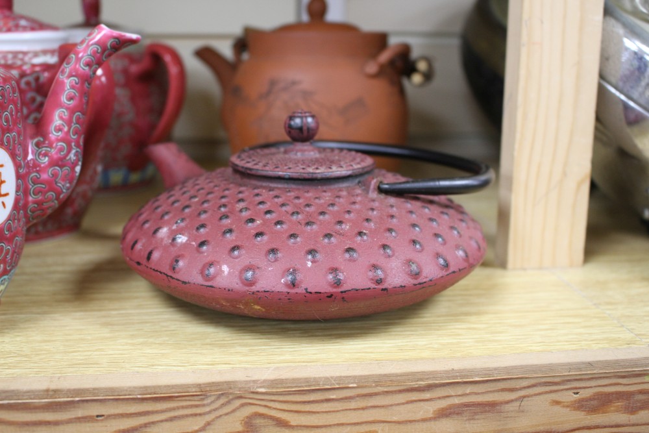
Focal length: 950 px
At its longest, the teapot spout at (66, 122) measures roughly 0.100 meters.
